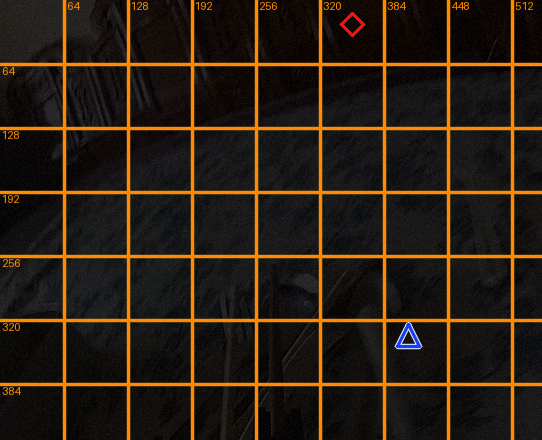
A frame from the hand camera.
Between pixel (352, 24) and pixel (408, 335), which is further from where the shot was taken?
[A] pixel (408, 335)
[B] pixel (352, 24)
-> [B] pixel (352, 24)
